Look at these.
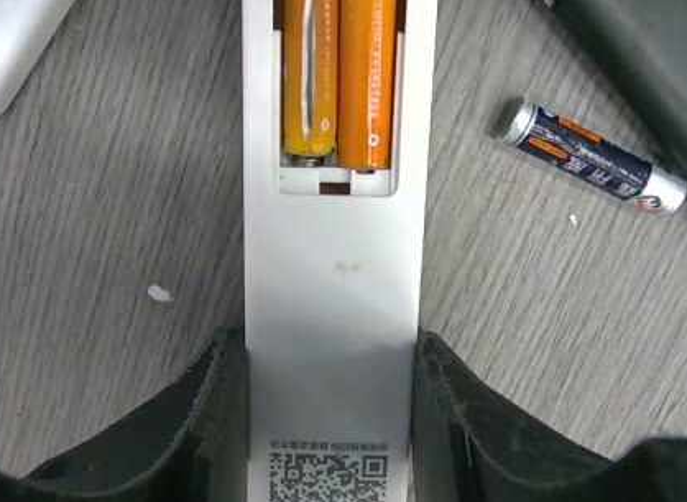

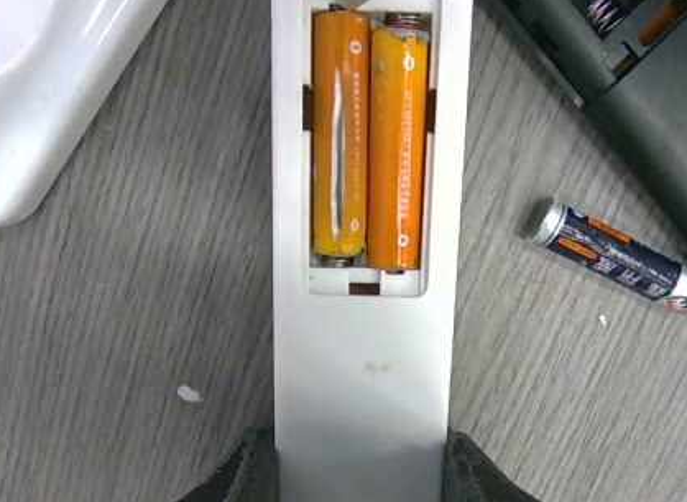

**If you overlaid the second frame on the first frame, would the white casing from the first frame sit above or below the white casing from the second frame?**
Above

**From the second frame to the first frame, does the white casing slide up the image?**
Yes

